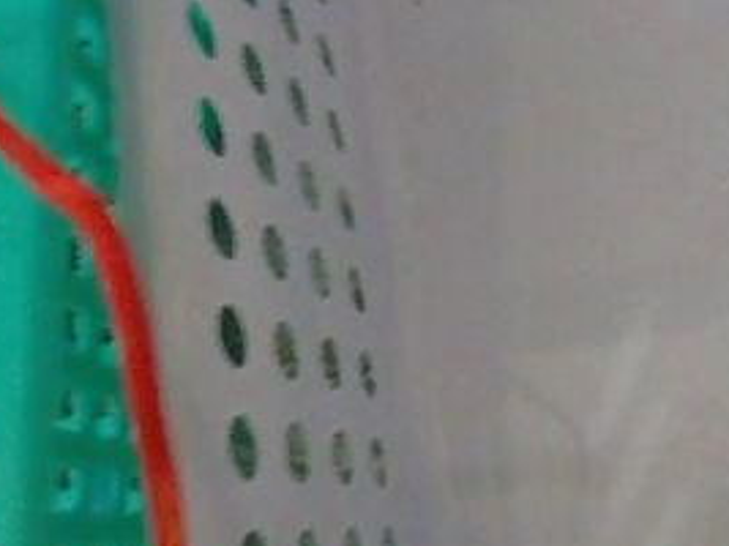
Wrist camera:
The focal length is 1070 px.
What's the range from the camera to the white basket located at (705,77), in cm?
19.0 cm
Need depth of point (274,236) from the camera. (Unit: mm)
158 mm
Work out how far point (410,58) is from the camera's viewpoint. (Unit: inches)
8.3 in
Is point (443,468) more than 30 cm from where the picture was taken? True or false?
false
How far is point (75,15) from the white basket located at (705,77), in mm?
117 mm
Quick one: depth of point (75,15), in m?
0.115 m
